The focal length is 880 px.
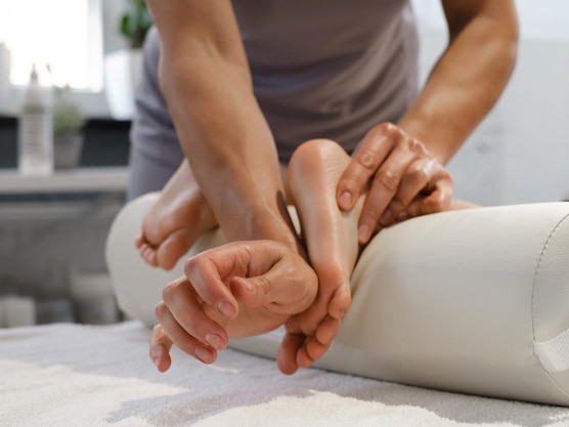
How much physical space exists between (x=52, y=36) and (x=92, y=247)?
0.75 meters

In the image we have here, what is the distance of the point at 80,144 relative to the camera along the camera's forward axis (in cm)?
270

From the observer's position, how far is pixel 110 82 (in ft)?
9.54

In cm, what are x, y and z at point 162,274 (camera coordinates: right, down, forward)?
(-18, 9, 129)

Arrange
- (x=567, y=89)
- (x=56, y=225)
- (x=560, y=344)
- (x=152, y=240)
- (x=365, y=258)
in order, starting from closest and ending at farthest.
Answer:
(x=560, y=344), (x=365, y=258), (x=152, y=240), (x=567, y=89), (x=56, y=225)

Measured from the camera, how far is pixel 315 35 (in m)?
1.39

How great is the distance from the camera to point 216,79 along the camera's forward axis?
1064 millimetres

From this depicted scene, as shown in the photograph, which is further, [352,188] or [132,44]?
[132,44]

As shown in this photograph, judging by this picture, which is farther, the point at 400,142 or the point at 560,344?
the point at 400,142

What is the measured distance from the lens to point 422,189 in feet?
3.31

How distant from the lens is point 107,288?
2.59 meters

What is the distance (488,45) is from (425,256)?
0.47m

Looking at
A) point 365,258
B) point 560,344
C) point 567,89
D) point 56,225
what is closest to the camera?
point 560,344

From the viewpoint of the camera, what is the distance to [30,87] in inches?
99.4

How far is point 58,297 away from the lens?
9.17 feet

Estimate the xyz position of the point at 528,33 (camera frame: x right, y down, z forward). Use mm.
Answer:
(642, -474, 2312)

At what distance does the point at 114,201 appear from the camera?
2.88m

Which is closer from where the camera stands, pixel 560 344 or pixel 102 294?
pixel 560 344

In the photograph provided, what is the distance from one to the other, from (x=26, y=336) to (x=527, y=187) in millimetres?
1482

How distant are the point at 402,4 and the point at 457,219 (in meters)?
0.64

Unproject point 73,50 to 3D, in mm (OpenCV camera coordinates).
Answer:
(-729, -561, 3040)

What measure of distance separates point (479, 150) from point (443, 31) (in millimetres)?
341

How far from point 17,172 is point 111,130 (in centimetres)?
49
